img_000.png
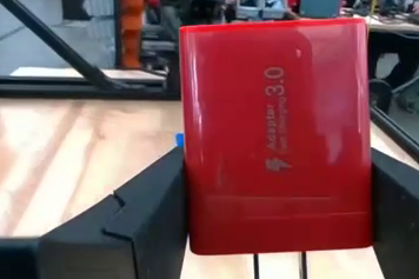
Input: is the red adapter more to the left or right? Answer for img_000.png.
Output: right
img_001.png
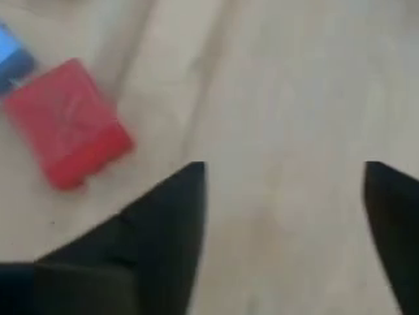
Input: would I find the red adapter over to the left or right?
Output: left
